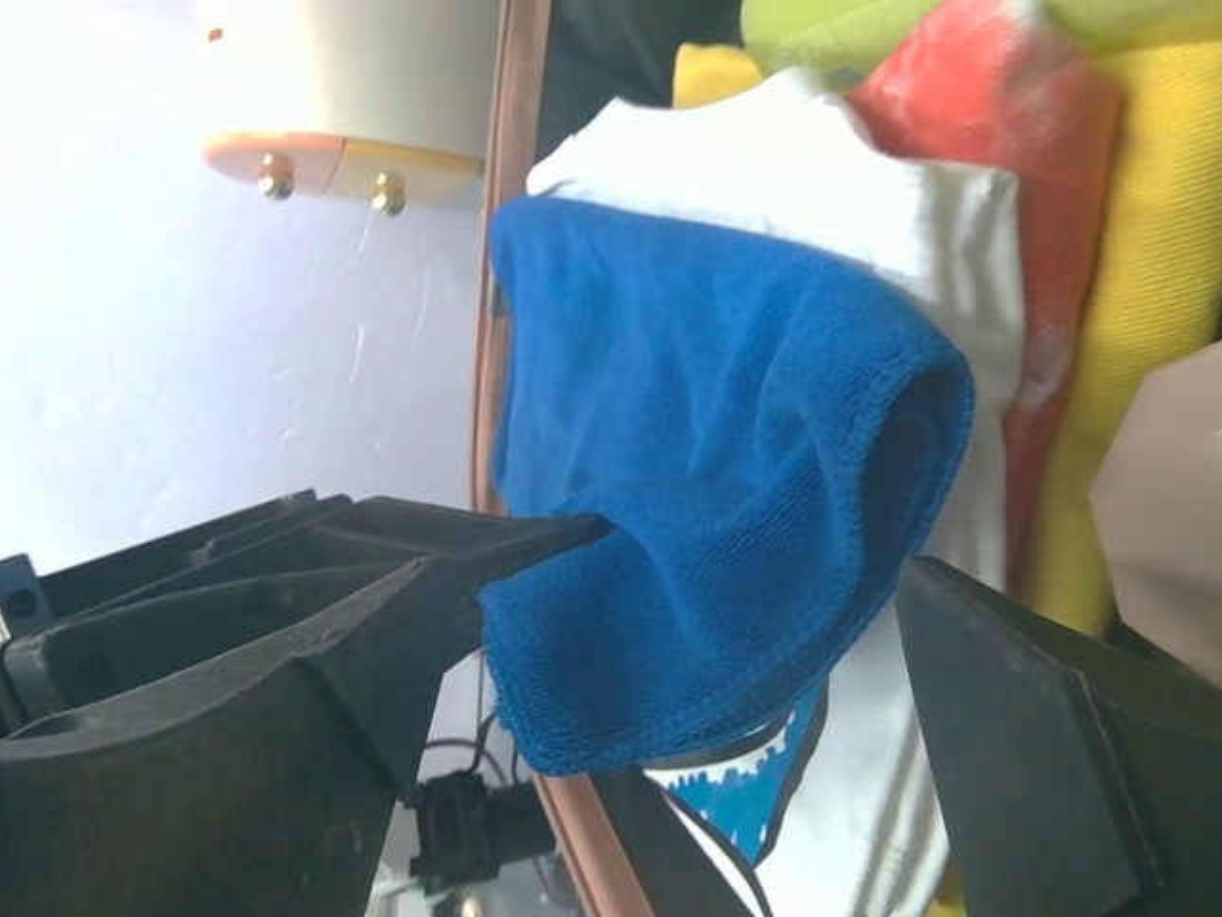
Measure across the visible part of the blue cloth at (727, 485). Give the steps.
Actual size ~ 12.6 cm
Edge pixels: (721, 746), (734, 232)
Size in the image = sqrt((734 - 721)**2 + (746 - 232)**2) = 514 px
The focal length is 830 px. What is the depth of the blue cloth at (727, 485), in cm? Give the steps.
Distance = focal length * actual size / size in the image = 830 * 12.6 / 514 = 20.3 cm
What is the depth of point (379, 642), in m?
0.11
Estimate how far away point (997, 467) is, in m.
0.17
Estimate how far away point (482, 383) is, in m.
0.44
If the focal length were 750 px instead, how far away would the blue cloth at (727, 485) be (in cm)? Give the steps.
Distance = focal length * actual size / size in the image = 750 * 12.6 / 514 = 18.4 cm
